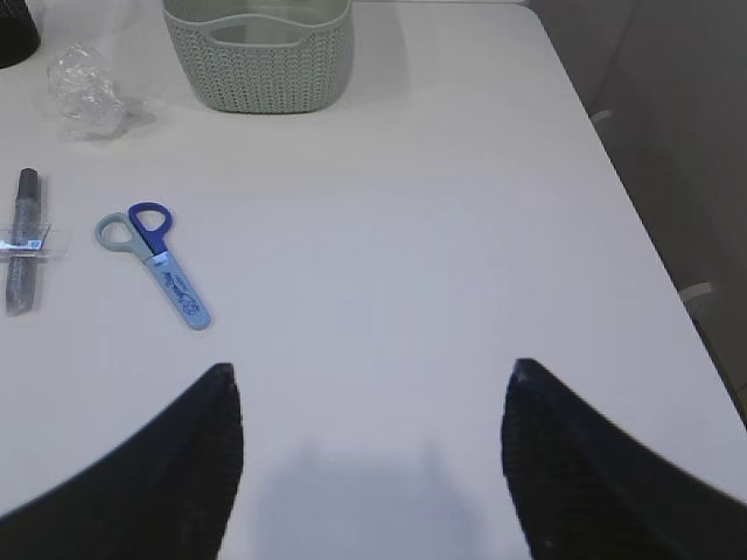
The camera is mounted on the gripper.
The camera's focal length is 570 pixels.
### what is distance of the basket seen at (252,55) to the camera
45.7cm

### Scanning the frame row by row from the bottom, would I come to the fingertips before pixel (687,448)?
no

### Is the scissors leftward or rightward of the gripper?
left

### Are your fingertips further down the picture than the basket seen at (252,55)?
yes

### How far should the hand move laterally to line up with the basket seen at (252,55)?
8.6cm left

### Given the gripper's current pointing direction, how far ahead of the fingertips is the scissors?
28.5cm

